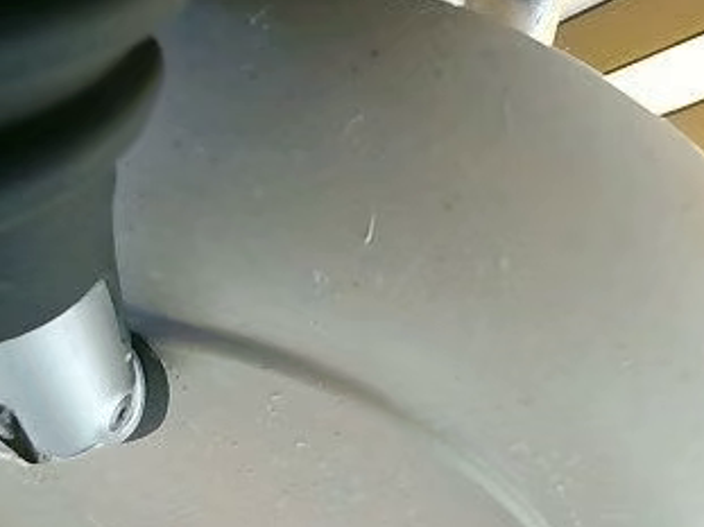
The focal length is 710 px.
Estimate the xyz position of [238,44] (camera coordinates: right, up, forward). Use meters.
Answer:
(-0.015, 0.029, 0.094)

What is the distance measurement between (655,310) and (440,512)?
0.142 feet

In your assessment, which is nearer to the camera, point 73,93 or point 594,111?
point 73,93

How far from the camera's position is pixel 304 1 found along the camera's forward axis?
0.095m

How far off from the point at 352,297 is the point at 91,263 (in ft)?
0.106

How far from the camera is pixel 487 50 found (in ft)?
0.318

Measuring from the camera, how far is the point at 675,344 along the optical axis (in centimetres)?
9.9

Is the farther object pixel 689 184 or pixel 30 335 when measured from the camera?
pixel 689 184

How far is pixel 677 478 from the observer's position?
0.103m

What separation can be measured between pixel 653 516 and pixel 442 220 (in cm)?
5.2

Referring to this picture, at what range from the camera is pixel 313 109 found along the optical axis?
93 mm

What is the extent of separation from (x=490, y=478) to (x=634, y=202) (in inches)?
1.62

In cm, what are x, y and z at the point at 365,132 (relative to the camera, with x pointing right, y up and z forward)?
(0.2, 1.7, 9.3)

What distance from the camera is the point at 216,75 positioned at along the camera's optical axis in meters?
0.093

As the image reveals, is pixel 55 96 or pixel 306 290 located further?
pixel 306 290

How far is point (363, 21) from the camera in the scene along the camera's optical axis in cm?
9.6

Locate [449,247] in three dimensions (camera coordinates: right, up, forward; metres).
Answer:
(0.012, 0.002, 0.092)

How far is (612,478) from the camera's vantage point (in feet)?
0.328

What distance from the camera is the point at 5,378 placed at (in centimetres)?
7.7

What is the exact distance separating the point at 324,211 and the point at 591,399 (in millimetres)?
42
